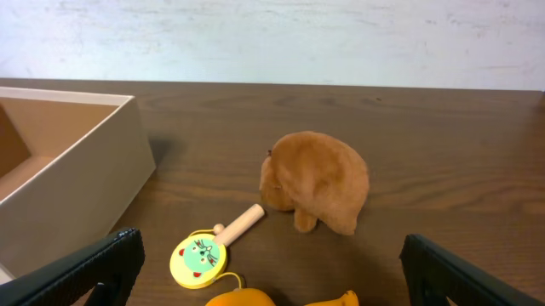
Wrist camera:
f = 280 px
Need depth of the spot at <381, 116> from the camera. Measure in cm.
roughly 47.4 cm
is the spot at <35, 137> further away than 20 cm from cam
Yes or no?
yes
I want the one farther from the camera, the spot at <75, 221> or the spot at <94, 106>.
the spot at <94, 106>
The spot at <85, 146>: less than 50 cm from camera? Yes or no?
yes
please estimate depth for the spot at <27, 22>
Measure in cm.
roughly 54.4 cm
please estimate depth for the spot at <273, 234>
Measure in cm.
roughly 27.5 cm
